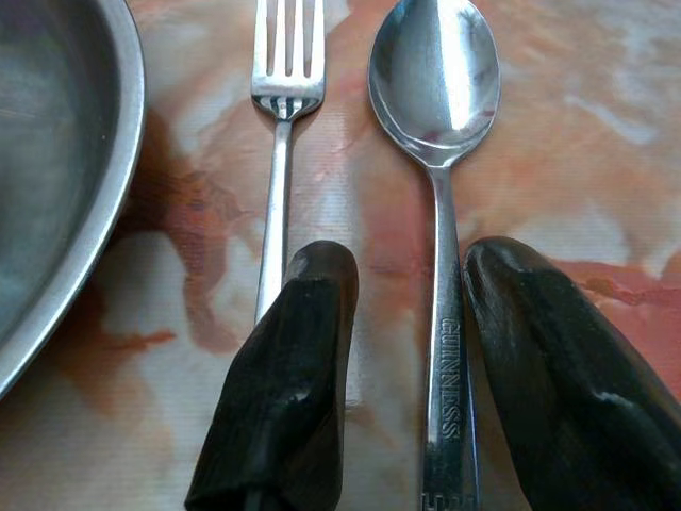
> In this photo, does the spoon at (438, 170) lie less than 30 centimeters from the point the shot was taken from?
yes
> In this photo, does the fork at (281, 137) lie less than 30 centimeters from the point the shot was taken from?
yes
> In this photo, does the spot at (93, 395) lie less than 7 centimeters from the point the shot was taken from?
no
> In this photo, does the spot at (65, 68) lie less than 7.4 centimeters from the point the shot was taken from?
no
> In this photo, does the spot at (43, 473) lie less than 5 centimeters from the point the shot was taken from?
no
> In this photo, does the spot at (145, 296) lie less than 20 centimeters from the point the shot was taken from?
yes
